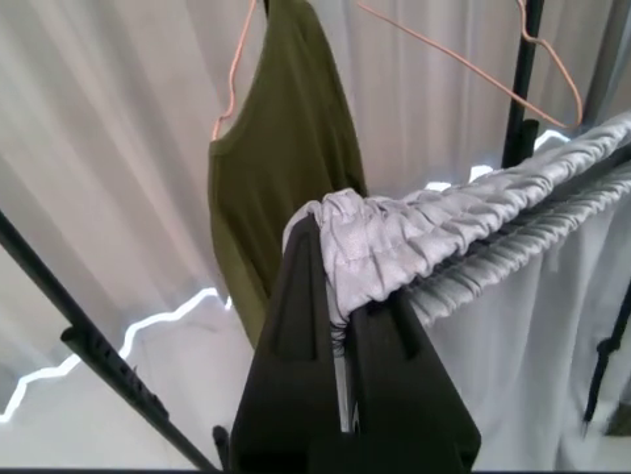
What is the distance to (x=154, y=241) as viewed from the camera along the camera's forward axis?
1302 millimetres

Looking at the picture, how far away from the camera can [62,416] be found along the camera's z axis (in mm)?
1228

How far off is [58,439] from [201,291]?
60.3cm

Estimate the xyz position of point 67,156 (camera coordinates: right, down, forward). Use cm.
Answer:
(-62.0, -20.2, 103.5)

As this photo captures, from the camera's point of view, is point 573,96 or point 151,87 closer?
point 151,87

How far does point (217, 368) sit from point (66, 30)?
958mm

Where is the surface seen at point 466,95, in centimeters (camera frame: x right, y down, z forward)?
(51.3, -48.2, 148.9)

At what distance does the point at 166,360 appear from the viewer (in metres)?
1.334

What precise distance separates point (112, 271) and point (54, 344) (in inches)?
12.56

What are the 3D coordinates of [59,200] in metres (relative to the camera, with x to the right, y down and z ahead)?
(-0.676, -0.096, 1.093)

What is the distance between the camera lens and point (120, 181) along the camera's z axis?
3.748 ft

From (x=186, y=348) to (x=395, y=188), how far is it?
0.920 metres

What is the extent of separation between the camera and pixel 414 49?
1.310m

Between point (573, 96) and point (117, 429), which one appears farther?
point (573, 96)

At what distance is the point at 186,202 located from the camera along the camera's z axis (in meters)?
1.263

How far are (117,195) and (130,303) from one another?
0.416 m

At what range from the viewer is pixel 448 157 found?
1.635 metres

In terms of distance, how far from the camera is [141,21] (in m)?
0.940

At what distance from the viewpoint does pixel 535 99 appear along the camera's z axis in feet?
5.417

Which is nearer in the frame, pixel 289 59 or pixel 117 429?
pixel 289 59

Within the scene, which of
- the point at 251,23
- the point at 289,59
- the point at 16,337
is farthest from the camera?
the point at 16,337

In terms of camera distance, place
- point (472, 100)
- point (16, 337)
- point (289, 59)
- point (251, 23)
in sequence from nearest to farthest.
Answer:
point (289, 59) < point (251, 23) < point (16, 337) < point (472, 100)

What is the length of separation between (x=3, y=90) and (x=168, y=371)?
34.38 inches
